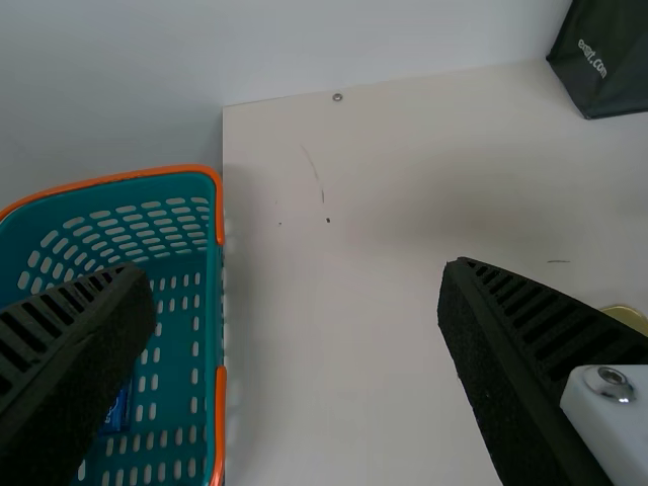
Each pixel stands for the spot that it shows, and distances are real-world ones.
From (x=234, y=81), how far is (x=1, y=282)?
368 millimetres

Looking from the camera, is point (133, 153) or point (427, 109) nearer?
point (427, 109)

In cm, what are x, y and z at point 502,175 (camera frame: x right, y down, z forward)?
(21.9, -7.5, 48.2)

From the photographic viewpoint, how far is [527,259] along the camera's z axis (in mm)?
428

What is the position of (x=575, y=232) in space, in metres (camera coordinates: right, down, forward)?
(0.281, -0.005, 0.437)

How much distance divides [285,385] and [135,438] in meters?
0.261

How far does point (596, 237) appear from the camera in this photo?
433 millimetres

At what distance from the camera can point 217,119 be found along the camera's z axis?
1.966 feet

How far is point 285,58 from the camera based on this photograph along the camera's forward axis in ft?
1.718

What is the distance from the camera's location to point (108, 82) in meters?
0.519

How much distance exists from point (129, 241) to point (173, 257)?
6.9cm

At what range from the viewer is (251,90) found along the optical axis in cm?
56.1

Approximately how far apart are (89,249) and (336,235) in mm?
351

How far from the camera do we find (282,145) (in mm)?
537

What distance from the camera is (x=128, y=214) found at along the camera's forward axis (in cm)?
52.2

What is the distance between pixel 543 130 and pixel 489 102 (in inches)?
3.12

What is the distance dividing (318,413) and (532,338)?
0.328m

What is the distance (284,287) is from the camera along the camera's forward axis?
1.437 ft

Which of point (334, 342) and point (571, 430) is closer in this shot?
point (571, 430)

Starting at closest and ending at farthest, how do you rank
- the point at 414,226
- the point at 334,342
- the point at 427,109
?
the point at 334,342 < the point at 414,226 < the point at 427,109

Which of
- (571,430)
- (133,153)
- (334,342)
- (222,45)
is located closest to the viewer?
(571,430)

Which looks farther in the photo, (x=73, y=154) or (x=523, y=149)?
(x=73, y=154)

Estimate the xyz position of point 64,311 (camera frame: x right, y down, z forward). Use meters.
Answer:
(-0.059, 0.017, 0.088)
